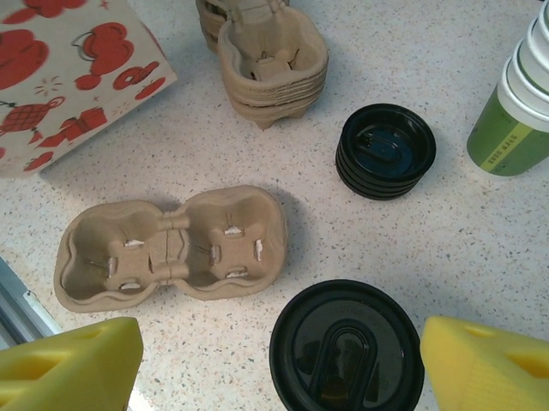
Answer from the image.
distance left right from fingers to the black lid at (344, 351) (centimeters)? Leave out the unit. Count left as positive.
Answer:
-3.6
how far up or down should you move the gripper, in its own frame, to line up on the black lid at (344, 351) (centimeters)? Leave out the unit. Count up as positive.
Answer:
-8.1
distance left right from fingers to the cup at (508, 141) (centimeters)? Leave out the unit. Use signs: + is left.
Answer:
-20.3
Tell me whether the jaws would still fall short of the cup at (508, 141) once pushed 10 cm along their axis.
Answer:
yes
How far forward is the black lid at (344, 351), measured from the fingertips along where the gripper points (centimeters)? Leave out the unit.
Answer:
6.4
